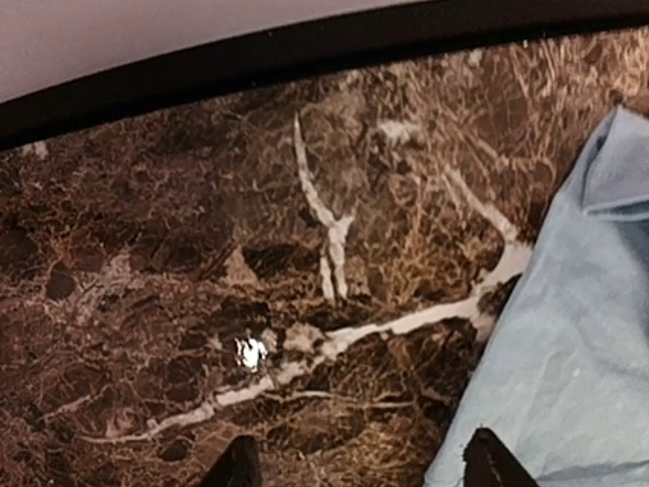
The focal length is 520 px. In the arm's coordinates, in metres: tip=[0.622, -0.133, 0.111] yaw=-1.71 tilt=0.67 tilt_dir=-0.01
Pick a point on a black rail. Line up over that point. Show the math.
Black rail: at (335, 49)
Where the gripper would land: (389, 389)
Error right in the image ≈ -0.019 m
Error up in the image ≈ 0.137 m
Image right, in the arm's axes = (cos(yaw), sin(yaw)) = (cos(-1.71), sin(-1.71)) = (-0.139, -0.990)
Image up, in the arm's axes = (-sin(yaw), cos(yaw)) = (0.990, -0.139)
Move = error right × image right + error up × image up = -0.019 × (-0.139, -0.990) + 0.137 × (0.990, -0.139) = (0.138, 0.000) m
New position = tip + move = (0.622, -0.133) + (0.138, 0.000) = (0.760, -0.133) m
Length of the move = √(0.138² + 0.000²) = 0.138 m
Lined up before the move (within 0.02 m)? 0.138 ≥ 0.02, so no
